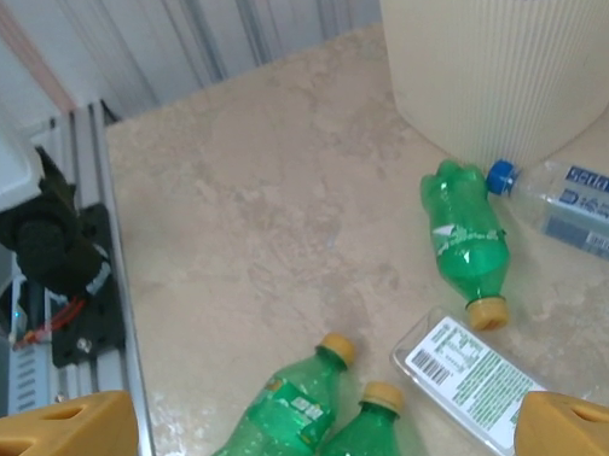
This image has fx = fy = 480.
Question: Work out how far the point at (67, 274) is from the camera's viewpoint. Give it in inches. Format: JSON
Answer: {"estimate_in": 18.2}

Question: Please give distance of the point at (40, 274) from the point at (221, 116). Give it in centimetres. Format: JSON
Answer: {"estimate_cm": 30.8}

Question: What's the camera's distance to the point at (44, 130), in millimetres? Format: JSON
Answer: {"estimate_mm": 709}

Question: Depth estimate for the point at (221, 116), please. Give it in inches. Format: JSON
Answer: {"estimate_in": 25.4}

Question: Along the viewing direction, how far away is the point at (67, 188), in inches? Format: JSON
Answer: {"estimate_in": 18.1}

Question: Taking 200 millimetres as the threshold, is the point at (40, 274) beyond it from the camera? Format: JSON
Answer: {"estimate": true}

